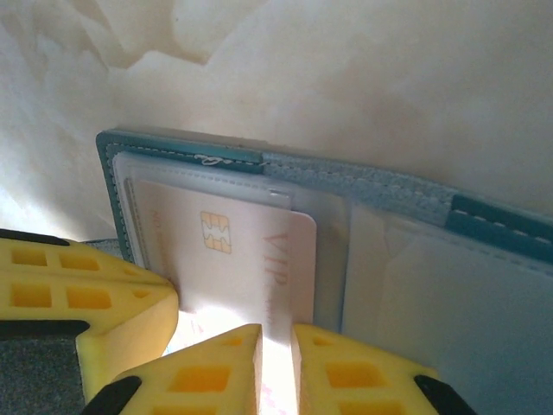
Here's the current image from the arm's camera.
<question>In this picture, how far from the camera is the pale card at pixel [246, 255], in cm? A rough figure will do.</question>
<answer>~9 centimeters</answer>
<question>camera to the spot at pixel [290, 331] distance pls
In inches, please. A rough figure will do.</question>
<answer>~4 inches</answer>
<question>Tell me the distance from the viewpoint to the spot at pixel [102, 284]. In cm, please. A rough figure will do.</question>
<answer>~9 centimeters</answer>
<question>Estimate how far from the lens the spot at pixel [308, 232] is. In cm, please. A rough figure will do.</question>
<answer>~8 centimeters</answer>
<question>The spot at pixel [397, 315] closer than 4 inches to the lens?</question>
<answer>Yes</answer>
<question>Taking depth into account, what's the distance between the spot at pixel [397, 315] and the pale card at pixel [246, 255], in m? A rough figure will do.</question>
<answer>~0.04 meters</answer>
